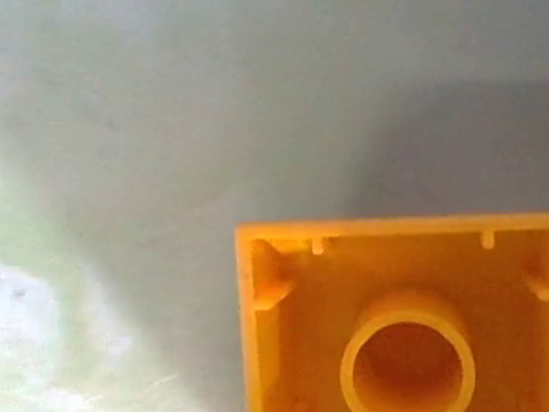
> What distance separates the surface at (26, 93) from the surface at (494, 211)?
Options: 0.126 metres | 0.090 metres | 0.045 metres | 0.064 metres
0.064 metres
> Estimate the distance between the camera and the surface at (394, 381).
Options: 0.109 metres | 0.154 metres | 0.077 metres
0.077 metres
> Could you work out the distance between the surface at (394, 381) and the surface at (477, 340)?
0.010 metres
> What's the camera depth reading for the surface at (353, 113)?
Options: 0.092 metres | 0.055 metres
0.092 metres
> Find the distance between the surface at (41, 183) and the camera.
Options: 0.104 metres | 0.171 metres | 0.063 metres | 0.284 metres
0.104 metres
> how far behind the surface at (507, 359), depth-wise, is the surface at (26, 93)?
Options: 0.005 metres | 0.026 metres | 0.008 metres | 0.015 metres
0.026 metres
